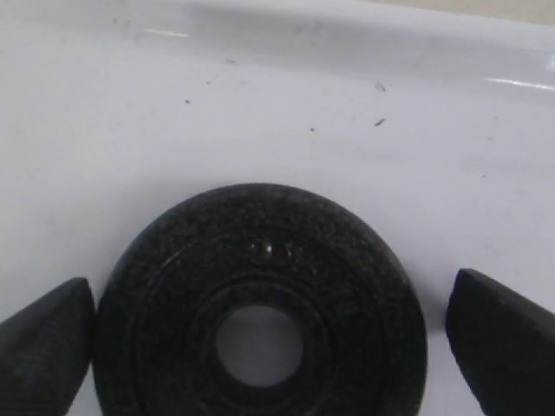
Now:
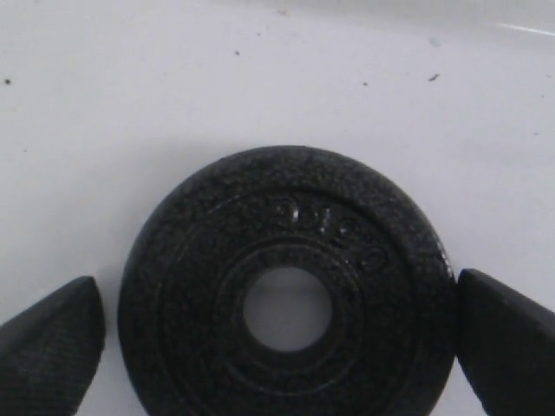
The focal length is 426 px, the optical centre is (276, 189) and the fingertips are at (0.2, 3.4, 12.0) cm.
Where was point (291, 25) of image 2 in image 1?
[240, 72]
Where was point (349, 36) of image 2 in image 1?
[295, 82]
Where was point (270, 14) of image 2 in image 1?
[220, 62]
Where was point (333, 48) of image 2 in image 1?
[281, 93]
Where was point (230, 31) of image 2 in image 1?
[181, 79]
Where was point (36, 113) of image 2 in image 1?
out of view
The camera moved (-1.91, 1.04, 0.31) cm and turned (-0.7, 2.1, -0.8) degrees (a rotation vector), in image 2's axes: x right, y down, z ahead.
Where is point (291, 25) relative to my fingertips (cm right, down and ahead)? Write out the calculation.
Same point in image 1: (240, 72)
Lens distortion: small
With the camera's turn undone = (240, 72) rotated by (0.7, -2.1, 0.8) degrees = (226, 65)
Parallax in x = 226 - 291 = -65 px
Pixels from centre = 226 - 276 = -50 px
Depth = (focal length · move right - pixels from centre · move ahead) / parallax = (426 · (-1.91) - (-50) · 0.31) / (-65) = (-813.66 - (-15.5)) / (-65) = -798.16 / (-65) = 12.3 cm
Right of the camera = (x - centre x) · depth / focal length = (291 - 276) · 12.3 / 426 = 0.4 cm
Down from the camera = (y - centre y) · depth / focal length = (25 - 189) · 12.3 / 426 = -4.7 cm
Offset = (right, down, depth) - fingertips = (0.4, -4.7, 12.3) - (0.2, 3.4, 12.0) = (0.2, -8.1, 0.3) cm
Would the fingertips close on that exact spot? no
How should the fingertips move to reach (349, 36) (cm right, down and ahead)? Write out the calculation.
Same point in image 1: (295, 82)
Lens distortion: small
With the camera's turn undone = (295, 82) rotated by (0.7, -2.1, 0.8) degrees = (281, 77)
Parallax in x = 281 - 349 = -68 px
Pixels from centre = 281 - 276 = 5 px
Depth = (focal length · move right - pixels from centre · move ahead) / parallax = (426 · (-1.91) - 5 · 0.31) / (-68) = (-813.66 - 1.55) / (-68) = -815.21 / (-68) = 12.0 cm
Right of the camera = (x - centre x) · depth / focal length = (349 - 276) · 12.0 / 426 = 2.1 cm
Down from the camera = (y - centre y) · depth / focal length = (36 - 189) · 12.0 / 426 = -4.3 cm
Offset = (right, down, depth) - fingertips = (2.1, -4.3, 12.0) - (0.2, 3.4, 12.0) = (1.9, -7.7, 0.0) cm
Would the fingertips close on that exact spot? no
